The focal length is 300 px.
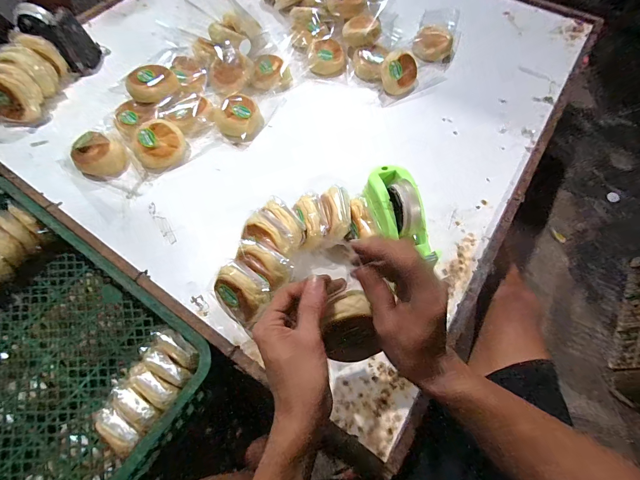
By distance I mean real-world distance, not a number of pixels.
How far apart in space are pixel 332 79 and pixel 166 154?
0.422 metres

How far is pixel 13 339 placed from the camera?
601mm

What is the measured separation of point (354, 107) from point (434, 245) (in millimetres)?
378

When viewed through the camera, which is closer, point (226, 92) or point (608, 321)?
point (226, 92)

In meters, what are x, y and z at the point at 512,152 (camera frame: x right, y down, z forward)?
(0.410, -0.187, 0.641)

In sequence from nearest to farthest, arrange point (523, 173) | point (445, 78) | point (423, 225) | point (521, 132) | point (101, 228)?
1. point (423, 225)
2. point (101, 228)
3. point (523, 173)
4. point (521, 132)
5. point (445, 78)

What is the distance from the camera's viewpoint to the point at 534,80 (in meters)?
0.749

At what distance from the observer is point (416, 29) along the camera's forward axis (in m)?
0.818

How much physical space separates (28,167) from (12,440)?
1.663 feet

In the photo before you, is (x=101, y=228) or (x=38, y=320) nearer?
(x=101, y=228)

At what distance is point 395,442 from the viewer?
40.5cm

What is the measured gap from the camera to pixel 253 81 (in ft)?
2.249

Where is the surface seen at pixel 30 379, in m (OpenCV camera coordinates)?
(-0.549, 0.265, 0.571)

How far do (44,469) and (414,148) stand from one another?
900 millimetres

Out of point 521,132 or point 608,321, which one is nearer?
point 521,132

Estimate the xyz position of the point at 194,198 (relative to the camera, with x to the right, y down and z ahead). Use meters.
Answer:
(-0.243, -0.080, 0.583)

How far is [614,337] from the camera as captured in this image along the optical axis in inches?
29.44

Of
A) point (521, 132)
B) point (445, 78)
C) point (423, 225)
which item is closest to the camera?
point (423, 225)

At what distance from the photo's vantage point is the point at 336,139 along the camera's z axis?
0.649 meters

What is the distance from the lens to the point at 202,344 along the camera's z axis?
1.526ft

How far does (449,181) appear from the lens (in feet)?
1.973

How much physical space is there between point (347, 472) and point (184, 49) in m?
0.852

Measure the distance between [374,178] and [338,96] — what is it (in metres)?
0.332
